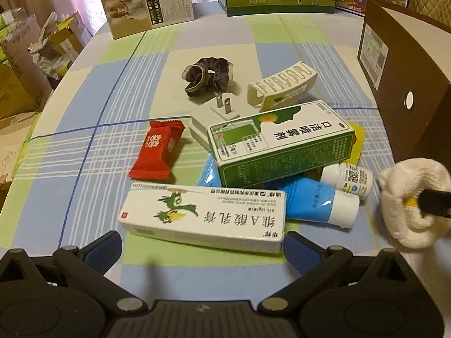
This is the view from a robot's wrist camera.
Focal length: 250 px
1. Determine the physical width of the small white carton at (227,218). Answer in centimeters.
4.4 centimeters, roughly.
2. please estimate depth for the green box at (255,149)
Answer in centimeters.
The green box at (255,149) sits about 17.7 centimeters away.
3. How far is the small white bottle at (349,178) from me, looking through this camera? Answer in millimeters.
Roughly 182 millimeters.
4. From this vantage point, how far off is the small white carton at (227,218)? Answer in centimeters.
It's 16.9 centimeters away.
